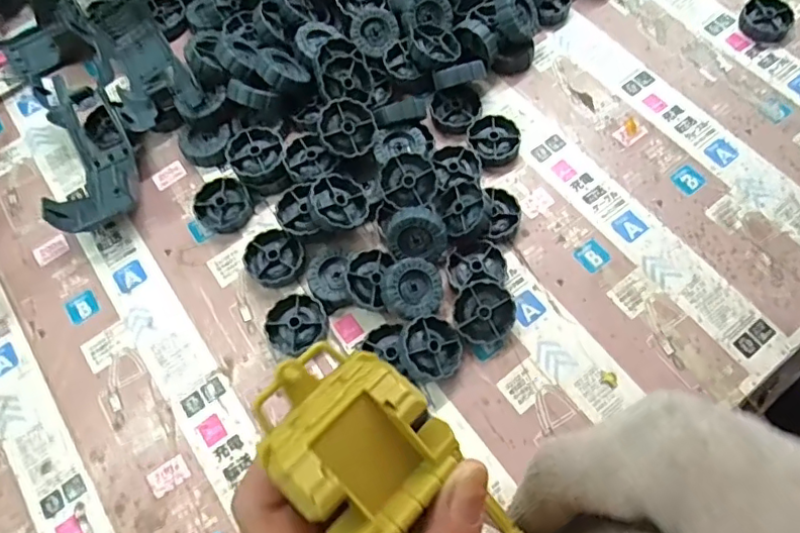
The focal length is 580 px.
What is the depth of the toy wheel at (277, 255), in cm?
38.8
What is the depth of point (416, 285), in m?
0.362
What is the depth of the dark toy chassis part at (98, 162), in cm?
41.9
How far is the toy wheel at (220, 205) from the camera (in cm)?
40.5
